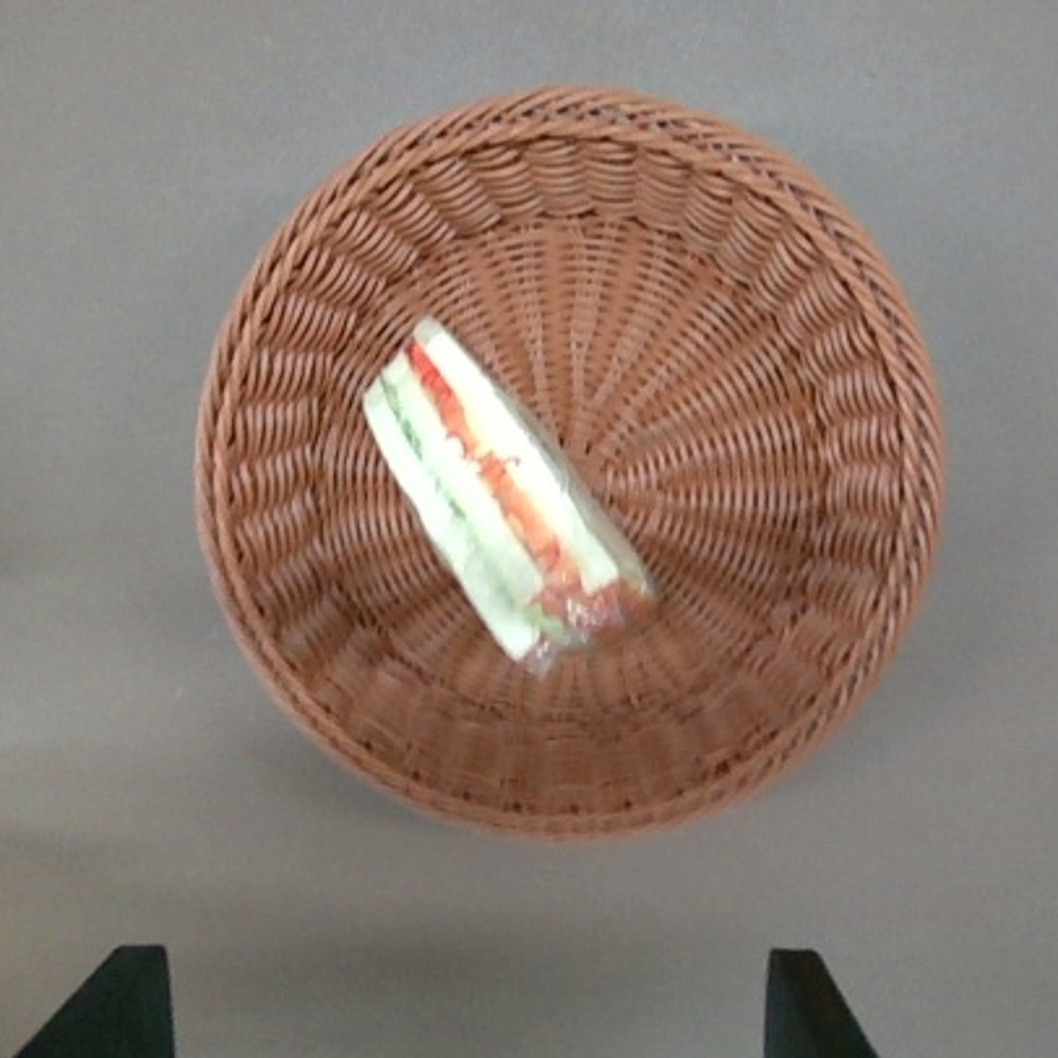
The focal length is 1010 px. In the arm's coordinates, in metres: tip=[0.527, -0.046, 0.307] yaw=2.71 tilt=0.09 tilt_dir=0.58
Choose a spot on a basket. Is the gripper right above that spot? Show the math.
Basket: at (806, 340)
Where the gripper would land: (537, 668)
Offset right in the picture ≈ 0.105 m
Offset up in the picture ≈ 0.110 m
Picture right, in the arm's axes = (cos(yaw), sin(yaw)) = (cos(2.71), sin(2.71)) = (-0.908, 0.418)
Picture up, in the arm's axes = (-sin(yaw), cos(yaw)) = (-0.418, -0.908)
Move = offset right · picture right + offset up · picture up = 0.105 · (-0.908, 0.418) + 0.110 · (-0.418, -0.908) = (-0.141, -0.056) m
Target = tip + move = (0.527, -0.046) + (-0.141, -0.056) = (0.386, -0.102) m
Length of the move = √((-0.141)² + (-0.056)²) = 0.152 m
Lined up (within 0.02 m)? 0.152 ≥ 0.02, so no
